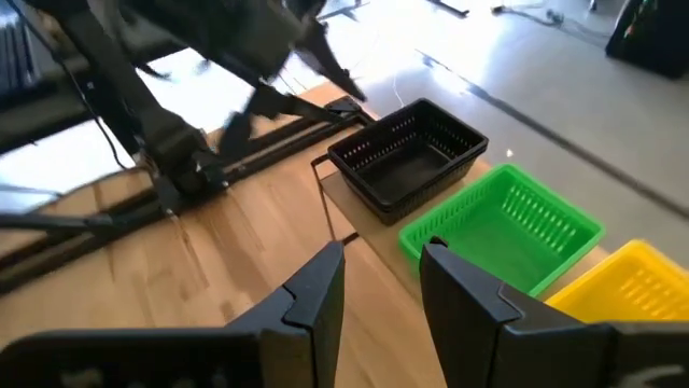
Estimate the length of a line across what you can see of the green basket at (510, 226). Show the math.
Real span ~ 12.3 cm
Edge pixels: (468, 185), (539, 293)
Span in pixels = sqrt((539 - 468)**2 + (293 - 185)**2) = 129 px
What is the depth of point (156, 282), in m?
0.552
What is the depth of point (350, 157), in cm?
47.7
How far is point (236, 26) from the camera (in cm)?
26.1
